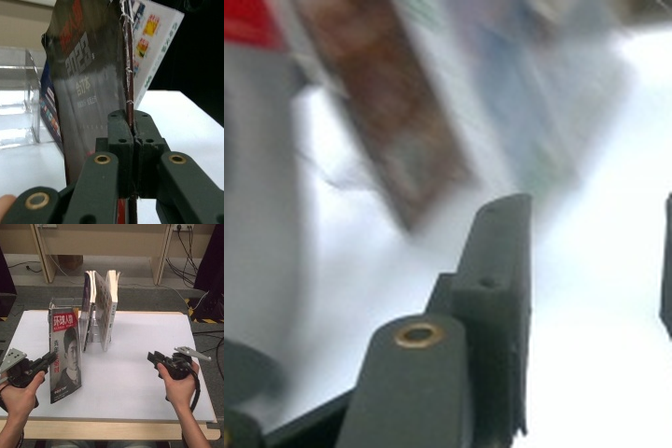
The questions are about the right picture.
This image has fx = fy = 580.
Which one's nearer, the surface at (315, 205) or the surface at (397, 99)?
the surface at (397, 99)
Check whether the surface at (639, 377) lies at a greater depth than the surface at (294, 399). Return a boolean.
false
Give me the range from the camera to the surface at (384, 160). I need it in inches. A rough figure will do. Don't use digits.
fourteen inches
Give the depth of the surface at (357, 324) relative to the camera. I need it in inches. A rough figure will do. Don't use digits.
fourteen inches
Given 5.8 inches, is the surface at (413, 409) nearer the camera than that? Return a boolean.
true
